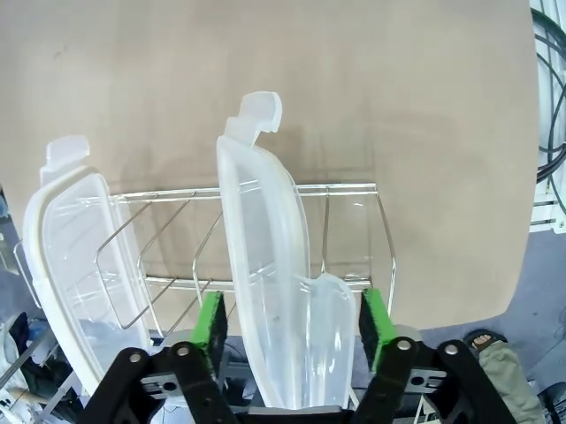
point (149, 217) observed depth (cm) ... 28
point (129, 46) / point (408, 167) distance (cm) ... 25
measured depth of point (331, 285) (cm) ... 10
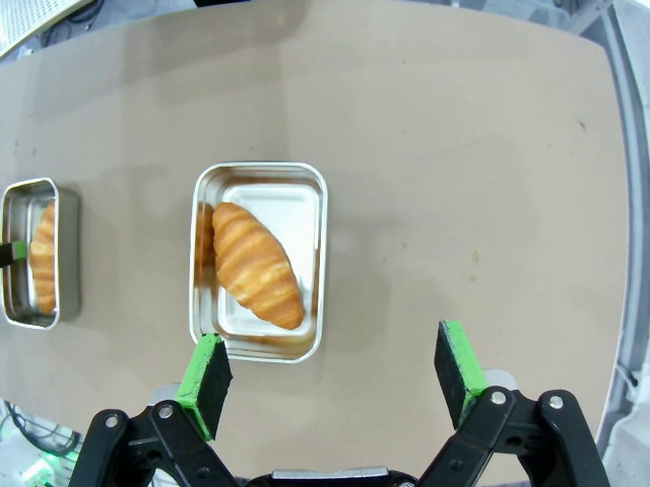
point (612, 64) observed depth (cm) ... 54
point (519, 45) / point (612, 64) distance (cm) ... 44
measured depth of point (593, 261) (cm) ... 37
